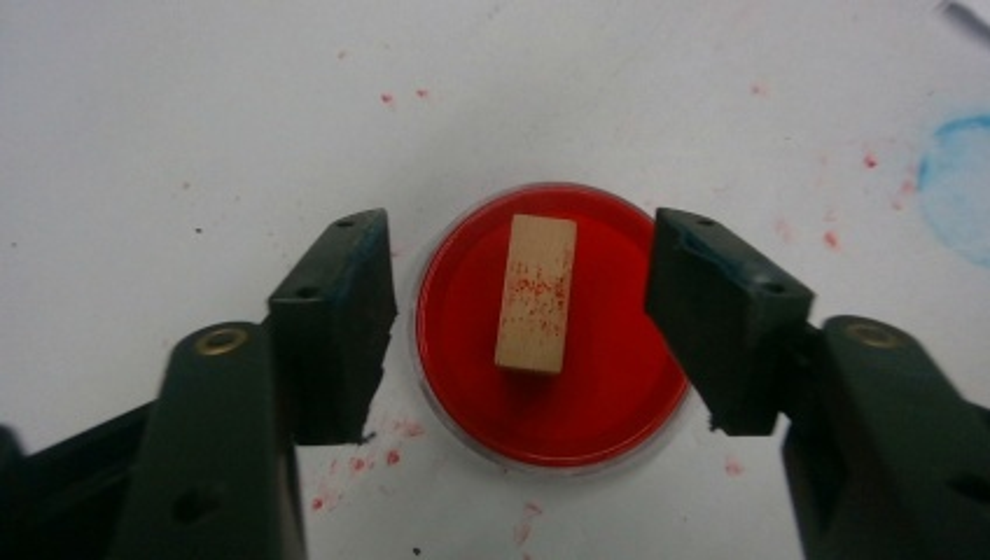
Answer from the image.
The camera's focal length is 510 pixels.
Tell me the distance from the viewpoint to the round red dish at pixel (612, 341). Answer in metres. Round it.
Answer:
About 0.14 metres
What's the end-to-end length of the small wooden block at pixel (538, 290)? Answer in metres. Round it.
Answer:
About 0.03 metres
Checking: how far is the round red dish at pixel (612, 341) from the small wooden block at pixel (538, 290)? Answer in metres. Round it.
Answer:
About 0.03 metres
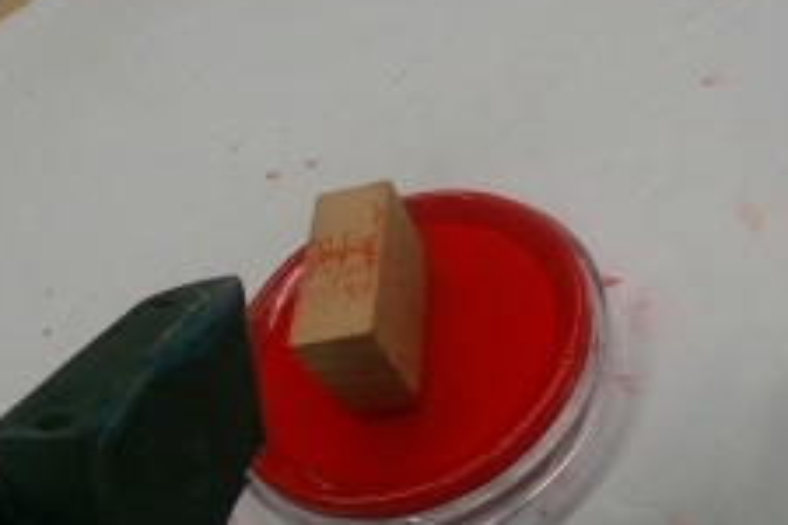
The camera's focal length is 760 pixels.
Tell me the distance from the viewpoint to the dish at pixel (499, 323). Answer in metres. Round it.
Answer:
About 0.15 metres
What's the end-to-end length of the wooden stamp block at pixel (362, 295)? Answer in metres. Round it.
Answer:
About 0.04 metres
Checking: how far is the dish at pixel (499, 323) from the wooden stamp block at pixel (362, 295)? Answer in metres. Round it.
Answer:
About 0.03 metres
